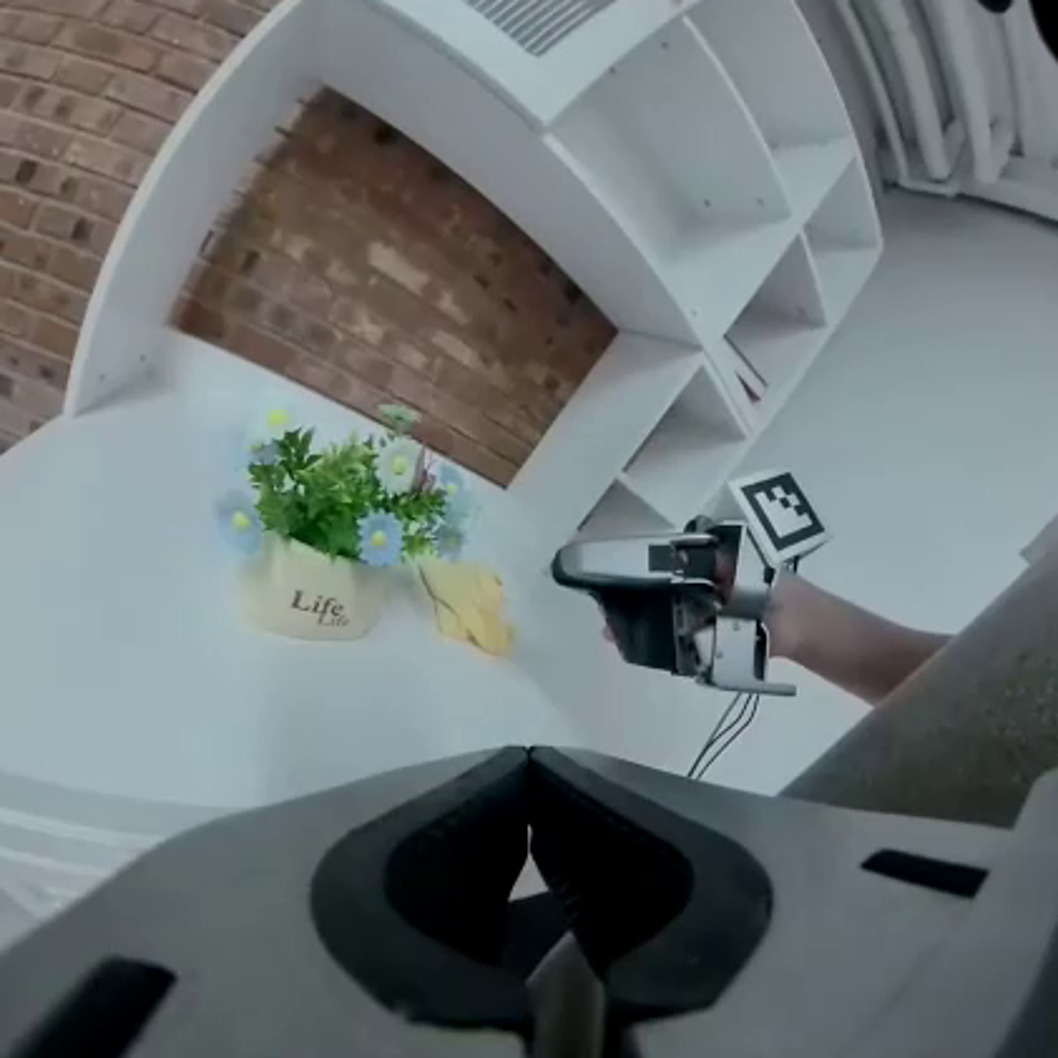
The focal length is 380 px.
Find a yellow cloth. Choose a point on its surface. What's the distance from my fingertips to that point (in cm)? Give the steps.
Where the fingertips would meet: at (551, 737), depth: about 11.0 cm
Yellow cloth: at (463, 589), depth: about 42.6 cm
Forward = object depth - fingertip depth = 42.6 - 11.0 = 31.6 cm
Right of the fingertips: about -7.8 cm
Down from the fingertips: about -2.3 cm
Straight-line distance = sqrt(forward^2 + right^2 + down^2) = sqrt(31.6^2 + (-7.8)^2 + (-2.3)^2) = 32.6 cm
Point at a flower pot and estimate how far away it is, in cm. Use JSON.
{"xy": [307, 594], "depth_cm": 25.2}
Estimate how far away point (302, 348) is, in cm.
55.8
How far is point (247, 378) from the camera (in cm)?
48.8
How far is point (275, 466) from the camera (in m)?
0.214
